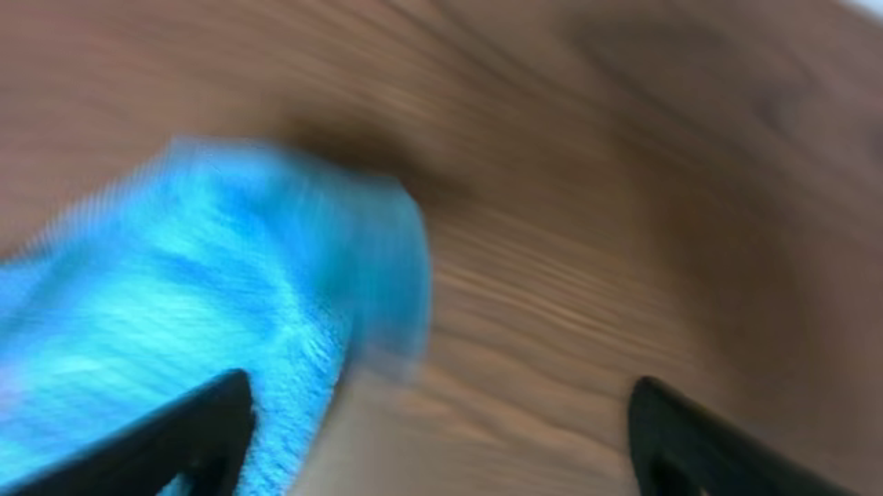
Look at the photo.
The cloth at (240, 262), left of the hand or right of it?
left
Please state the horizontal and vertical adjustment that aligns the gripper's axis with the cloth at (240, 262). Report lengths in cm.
left 10.0, down 3.0
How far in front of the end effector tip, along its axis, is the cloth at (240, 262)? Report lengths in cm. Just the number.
12.9
